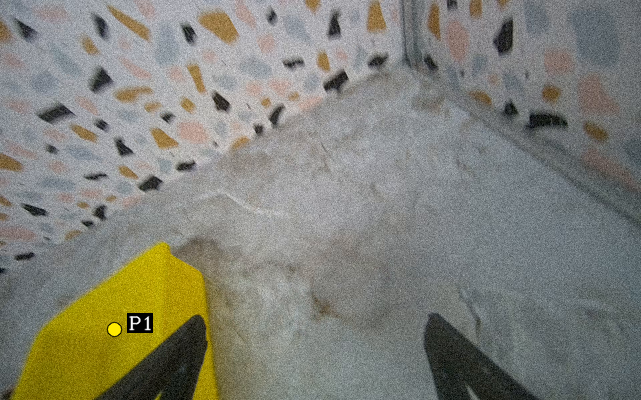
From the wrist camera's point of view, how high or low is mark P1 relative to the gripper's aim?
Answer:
Down 8.0 in
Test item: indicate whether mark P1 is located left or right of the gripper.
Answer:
Left
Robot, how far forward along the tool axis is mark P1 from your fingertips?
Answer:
~5.5 in
